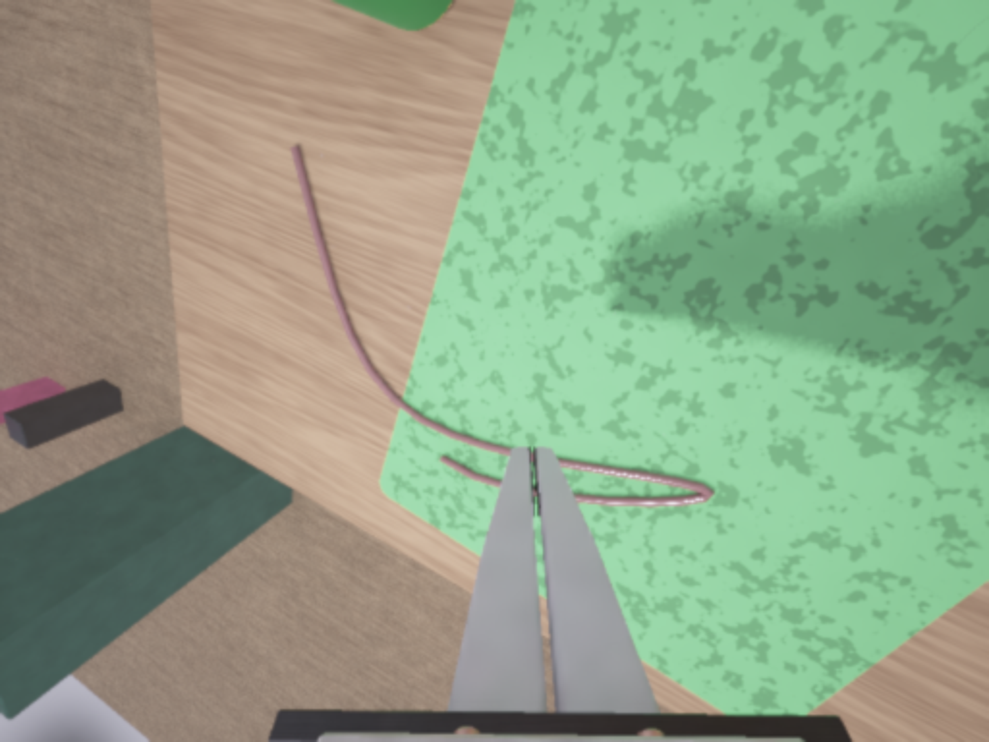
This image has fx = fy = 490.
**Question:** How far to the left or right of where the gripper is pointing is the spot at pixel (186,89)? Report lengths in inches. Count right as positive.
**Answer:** -8.3

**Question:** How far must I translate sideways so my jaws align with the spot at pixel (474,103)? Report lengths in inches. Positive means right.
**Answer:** -1.0

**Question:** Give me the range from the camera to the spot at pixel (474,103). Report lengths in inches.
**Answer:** 9.4

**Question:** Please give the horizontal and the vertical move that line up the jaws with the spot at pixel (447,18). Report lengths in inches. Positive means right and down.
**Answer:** [-1.5, -5.4]

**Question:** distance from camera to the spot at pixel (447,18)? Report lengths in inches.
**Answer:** 9.0

